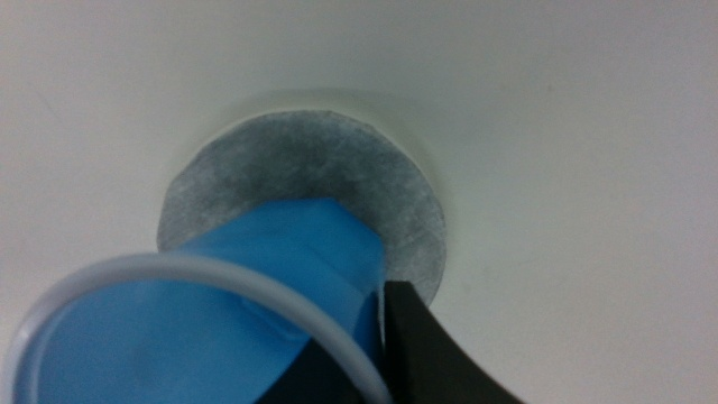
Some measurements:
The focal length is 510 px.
Query: How far does the mat at (303, 168) lie from the point of view of this shot? No need to be exact.
Result: 15 cm
Query: How far off is pixel (184, 104) from whoever took this picture? No need to be exact.
Result: 14 cm
Query: At which pixel can you see the cup, and how far away, in centimeters?
Result: (213, 326), 16 cm
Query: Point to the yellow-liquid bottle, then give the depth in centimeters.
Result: not found
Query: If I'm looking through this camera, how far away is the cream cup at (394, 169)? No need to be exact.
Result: no cream cup in view
